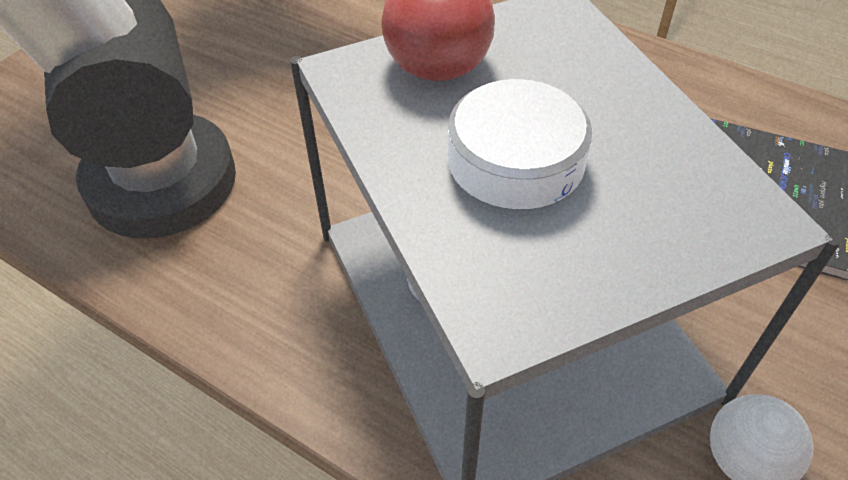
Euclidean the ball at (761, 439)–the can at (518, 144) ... 27 cm
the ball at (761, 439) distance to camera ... 50 cm
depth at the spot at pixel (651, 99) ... 50 cm
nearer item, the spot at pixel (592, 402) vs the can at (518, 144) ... the can at (518, 144)
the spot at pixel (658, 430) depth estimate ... 57 cm
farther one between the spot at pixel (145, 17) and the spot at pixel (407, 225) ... the spot at pixel (145, 17)
